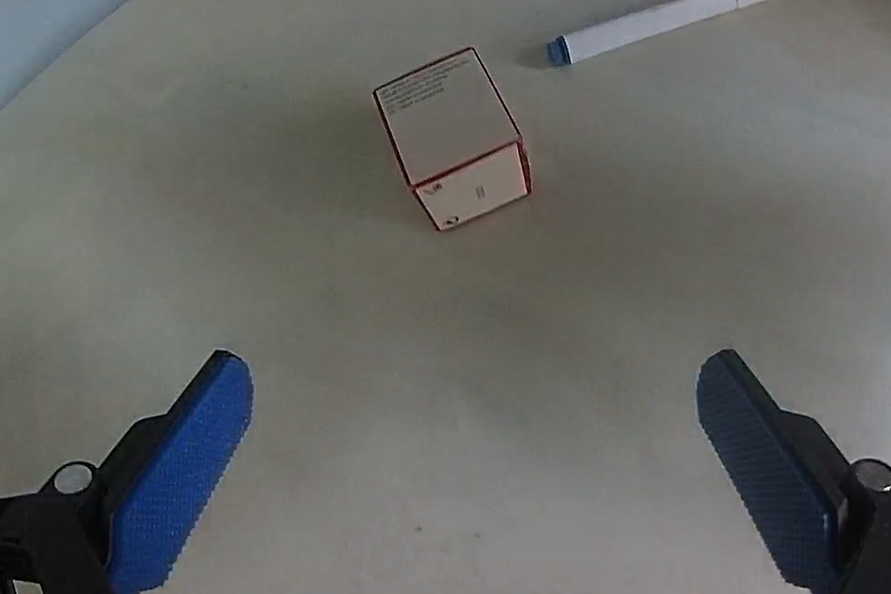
<question>What is the longest measurement of the small white box, in mm? A rough figure will do.</question>
<answer>Approx. 53 millimeters</answer>
<question>Does a 20 millimeters opening suffice to grasp the small white box across its width?</question>
<answer>No</answer>
